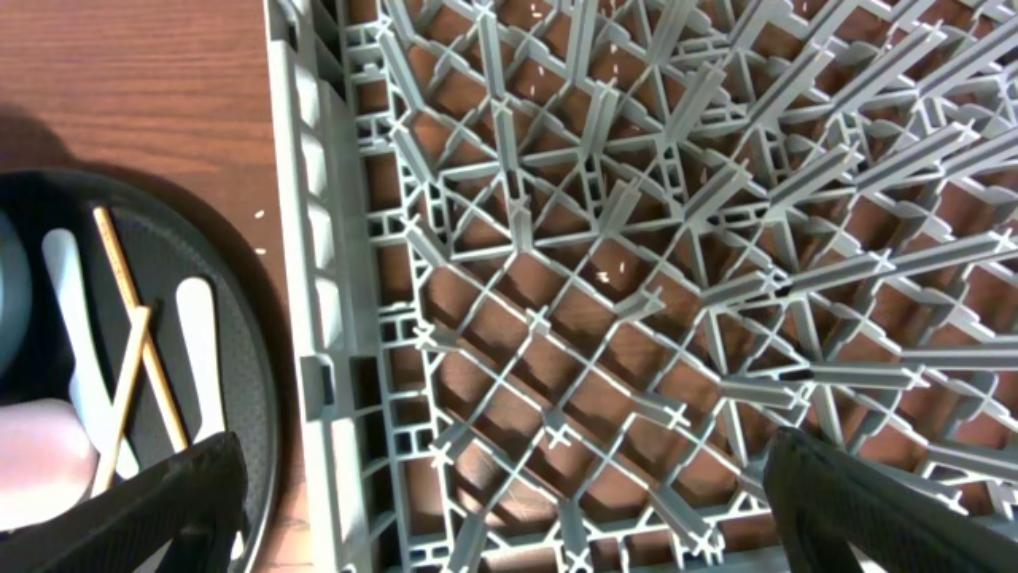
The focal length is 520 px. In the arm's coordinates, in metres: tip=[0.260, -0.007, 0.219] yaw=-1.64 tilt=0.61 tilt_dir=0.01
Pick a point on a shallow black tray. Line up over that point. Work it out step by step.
Shallow black tray: at (48, 198)
Spot straight below the gripper: (526, 408)
Gap right in the image ≈ -0.324 m
Gap up in the image ≈ 0.136 m
Image right, in the arm's axes = (cos(yaw), sin(yaw)) = (cos(-1.64), sin(-1.64)) = (-0.069, -0.998)
Image up, in the arm's axes = (-sin(yaw), cos(yaw)) = (0.998, -0.069)
Move = gap right · image right + gap up · image up = -0.324 · (-0.069, -0.998) + 0.136 · (0.998, -0.069) = (0.158, 0.314) m
Goal = tip + move = (0.260, -0.007) + (0.158, 0.314) = (0.418, 0.307) m
Length of the move = √(0.158² + 0.314²) = 0.352 m
Lined up already (within 0.02 m)? 0.352 ≥ 0.02, so no
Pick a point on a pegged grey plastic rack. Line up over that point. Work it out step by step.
Pegged grey plastic rack: at (652, 137)
Spot straight below the gripper: (526, 408)
Gap right in the image ≈ 0.081 m
Gap up in the image ≈ 0.169 m
Image right, in the arm's axes = (cos(yaw), sin(yaw)) = (cos(-1.64), sin(-1.64)) = (-0.069, -0.998)
Image up, in the arm's axes = (-sin(yaw), cos(yaw)) = (0.998, -0.069)
Move = gap right · image right + gap up · image up = 0.081 · (-0.069, -0.998) + 0.169 · (0.998, -0.069) = (0.163, -0.092) m
Goal = tip + move = (0.260, -0.007) + (0.163, -0.092) = (0.423, -0.099) m
Length of the move = √(0.163² + (-0.092)²) = 0.187 m
Lined up already (within 0.02 m)? 0.187 ≥ 0.02, so no
